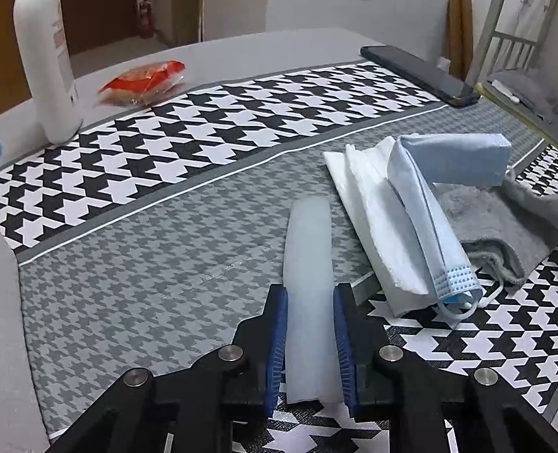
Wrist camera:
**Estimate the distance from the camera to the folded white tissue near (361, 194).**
16 cm

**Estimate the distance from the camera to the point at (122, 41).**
274 cm

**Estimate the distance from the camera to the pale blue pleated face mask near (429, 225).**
13 cm

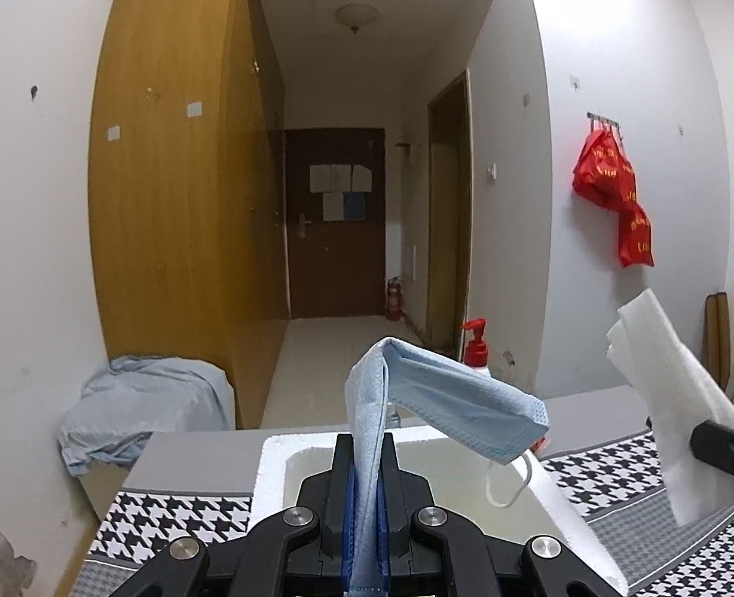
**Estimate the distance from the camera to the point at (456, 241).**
281 cm

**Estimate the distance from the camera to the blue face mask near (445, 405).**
14 cm

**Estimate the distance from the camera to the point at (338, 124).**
362 cm

